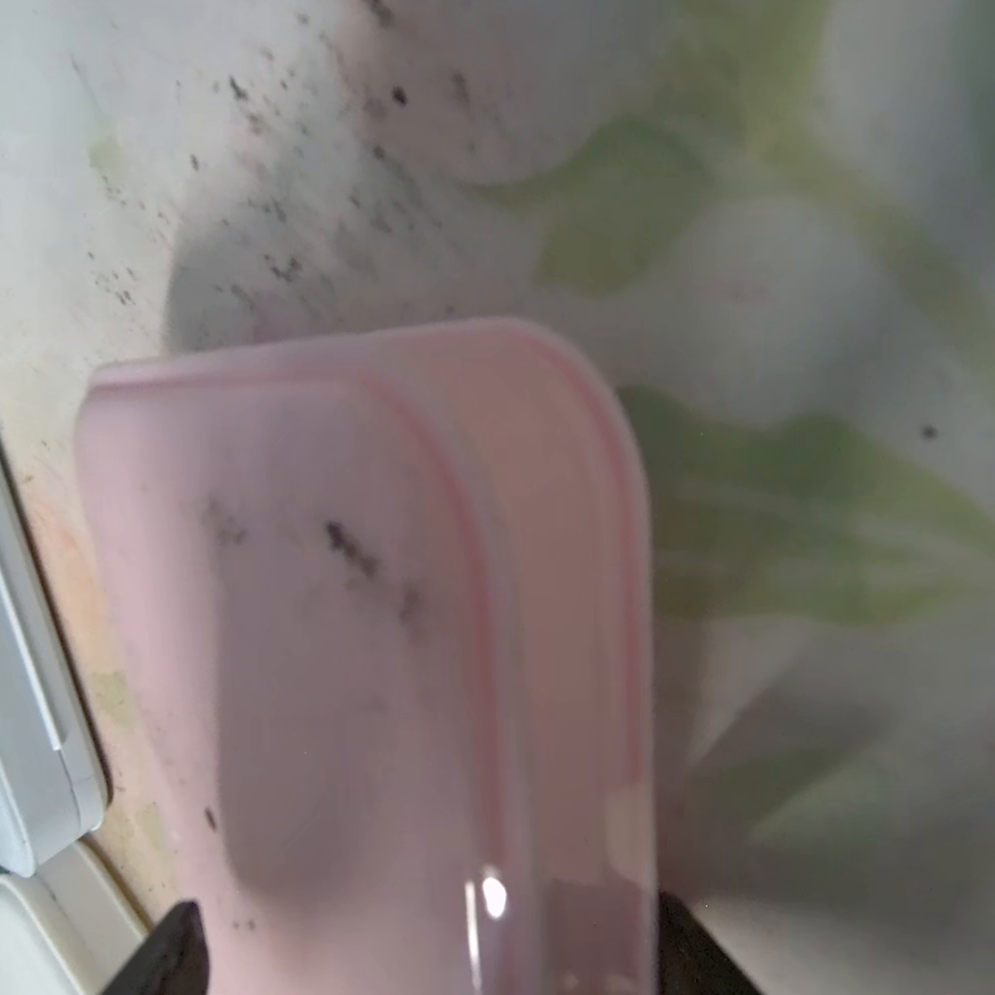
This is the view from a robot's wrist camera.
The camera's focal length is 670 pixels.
Find a pink pencil case and give the pixel. Not visible? Then just say 'n/a'.
x=351, y=595

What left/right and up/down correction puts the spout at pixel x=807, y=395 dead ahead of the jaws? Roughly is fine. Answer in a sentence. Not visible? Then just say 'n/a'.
n/a

